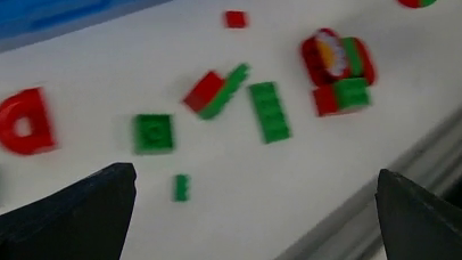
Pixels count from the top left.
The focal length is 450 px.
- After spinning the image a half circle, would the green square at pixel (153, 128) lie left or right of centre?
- Right
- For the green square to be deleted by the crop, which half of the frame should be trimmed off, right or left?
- Left
